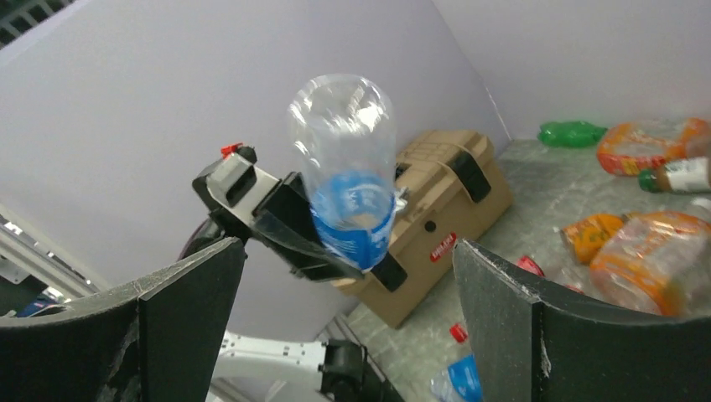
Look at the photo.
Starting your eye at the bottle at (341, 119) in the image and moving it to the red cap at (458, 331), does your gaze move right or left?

right

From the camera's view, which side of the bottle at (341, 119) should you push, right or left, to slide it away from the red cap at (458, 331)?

right

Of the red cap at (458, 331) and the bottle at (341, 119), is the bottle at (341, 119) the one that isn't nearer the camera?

no

